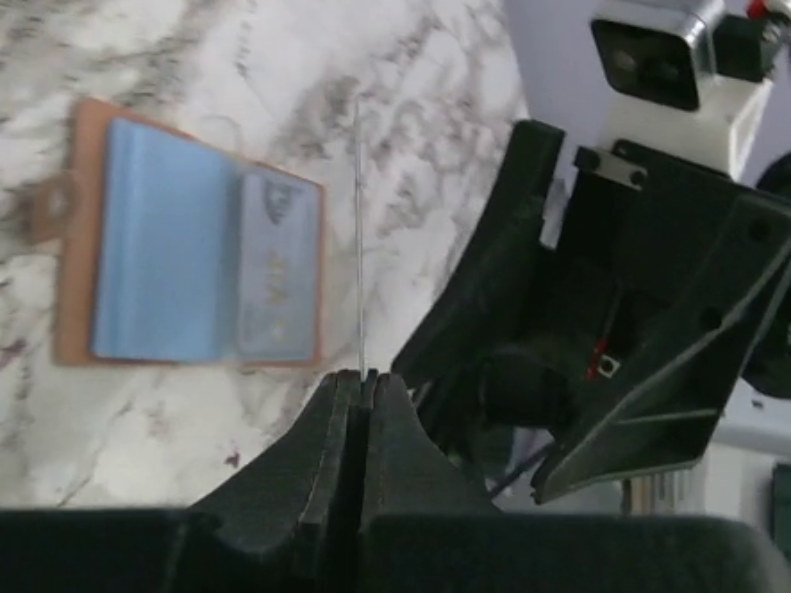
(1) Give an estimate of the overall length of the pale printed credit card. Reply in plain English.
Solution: It measures roughly 9.5 centimeters.
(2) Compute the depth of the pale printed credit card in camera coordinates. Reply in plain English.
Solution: It's roughly 35.6 centimeters from the lens.
